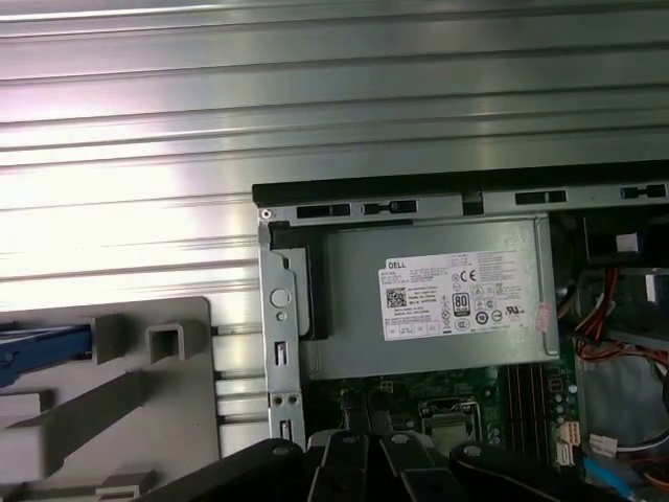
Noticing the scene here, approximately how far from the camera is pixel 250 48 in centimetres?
37.9

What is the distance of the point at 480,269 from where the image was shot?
0.218 metres

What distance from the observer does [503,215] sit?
0.216 metres

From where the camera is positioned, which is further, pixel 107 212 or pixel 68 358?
pixel 107 212

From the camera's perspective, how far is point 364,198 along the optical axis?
0.681 feet

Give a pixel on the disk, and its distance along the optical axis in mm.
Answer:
(43, 341), 273 mm

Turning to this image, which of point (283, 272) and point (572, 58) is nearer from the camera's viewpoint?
point (283, 272)

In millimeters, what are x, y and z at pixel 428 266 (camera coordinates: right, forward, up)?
(49, 218, -5)

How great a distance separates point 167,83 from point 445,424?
0.392 meters

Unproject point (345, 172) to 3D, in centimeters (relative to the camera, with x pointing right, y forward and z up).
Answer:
(1.0, 37.7, 7.6)

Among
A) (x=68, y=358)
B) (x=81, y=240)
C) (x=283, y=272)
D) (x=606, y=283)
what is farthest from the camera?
(x=81, y=240)

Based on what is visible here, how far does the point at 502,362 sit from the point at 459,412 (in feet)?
0.518

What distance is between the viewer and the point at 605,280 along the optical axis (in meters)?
0.324

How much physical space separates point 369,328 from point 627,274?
0.281 meters

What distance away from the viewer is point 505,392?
1.165 feet

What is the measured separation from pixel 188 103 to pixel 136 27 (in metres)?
0.087

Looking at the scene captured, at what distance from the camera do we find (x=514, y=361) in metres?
0.218

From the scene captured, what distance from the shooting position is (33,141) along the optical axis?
1.222ft
